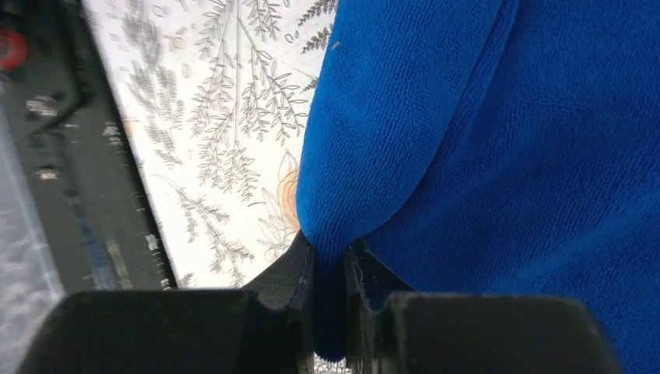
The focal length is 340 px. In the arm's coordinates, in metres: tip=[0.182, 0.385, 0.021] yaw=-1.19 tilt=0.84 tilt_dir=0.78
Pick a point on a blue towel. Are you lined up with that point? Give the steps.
Blue towel: at (479, 163)
Going straight down, the gripper lands at: (346, 222)
Offset right in the image ≈ 0.059 m
Offset up in the image ≈ 0.031 m
Image right, in the arm's axes = (cos(yaw), sin(yaw)) = (cos(-1.19), sin(-1.19)) = (0.372, -0.928)
Image up, in the arm's axes = (-sin(yaw), cos(yaw)) = (0.928, 0.372)
Move = offset right × image right + offset up × image up = 0.059 × (0.372, -0.928) + 0.031 × (0.928, 0.372) = (0.051, -0.043) m
Goal = tip + move = (0.182, 0.385) + (0.051, -0.043) = (0.233, 0.342) m
Length of the move = √(0.051² + (-0.043)²) = 0.067 m
Lined up (within 0.02 m)? 0.067 ≥ 0.02, so no
